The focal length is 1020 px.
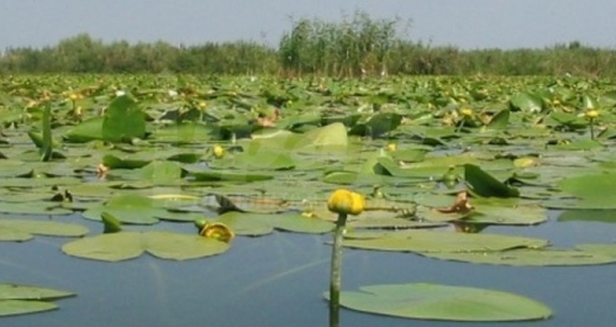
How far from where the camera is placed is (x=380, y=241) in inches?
61.2

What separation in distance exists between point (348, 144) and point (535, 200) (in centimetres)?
135

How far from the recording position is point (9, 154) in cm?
302

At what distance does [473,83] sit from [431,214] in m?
9.30

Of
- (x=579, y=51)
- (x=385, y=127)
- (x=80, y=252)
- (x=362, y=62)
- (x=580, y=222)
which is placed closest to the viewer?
(x=80, y=252)

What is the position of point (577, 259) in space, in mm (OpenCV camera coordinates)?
(366, 131, 1404)

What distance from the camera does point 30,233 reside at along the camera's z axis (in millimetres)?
1608

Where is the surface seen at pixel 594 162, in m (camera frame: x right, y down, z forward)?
(0.78, 0.00, 2.80)

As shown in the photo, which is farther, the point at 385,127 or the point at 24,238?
the point at 385,127

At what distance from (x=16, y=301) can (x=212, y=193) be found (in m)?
1.01

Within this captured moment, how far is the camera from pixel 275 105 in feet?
20.1

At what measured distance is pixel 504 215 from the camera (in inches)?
71.7

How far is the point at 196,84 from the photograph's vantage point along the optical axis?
1034 cm

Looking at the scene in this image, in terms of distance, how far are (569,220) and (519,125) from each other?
275cm

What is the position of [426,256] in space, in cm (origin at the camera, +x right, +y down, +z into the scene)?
(17, 13, 147)

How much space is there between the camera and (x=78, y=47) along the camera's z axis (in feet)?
78.0

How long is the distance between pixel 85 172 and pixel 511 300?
1692 mm

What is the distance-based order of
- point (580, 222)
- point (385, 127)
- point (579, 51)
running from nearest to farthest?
point (580, 222) → point (385, 127) → point (579, 51)

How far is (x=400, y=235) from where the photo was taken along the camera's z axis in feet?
5.28

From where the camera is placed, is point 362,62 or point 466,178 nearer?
point 466,178

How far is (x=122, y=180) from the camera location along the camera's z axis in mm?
2393

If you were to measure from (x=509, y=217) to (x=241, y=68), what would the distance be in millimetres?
18449
